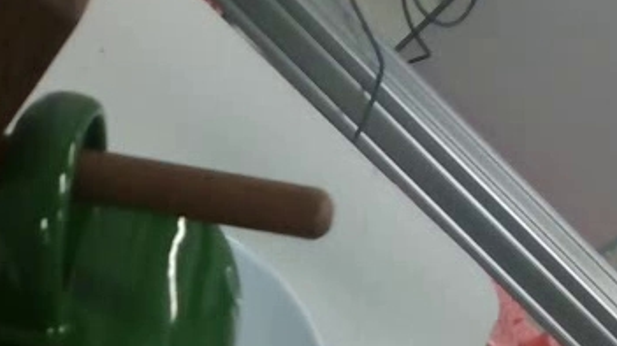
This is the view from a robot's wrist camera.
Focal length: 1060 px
What is the distance between the camera and the peg? In inches, please.
7.3
Before I go further, how long is the peg? In inches, please.
1.8
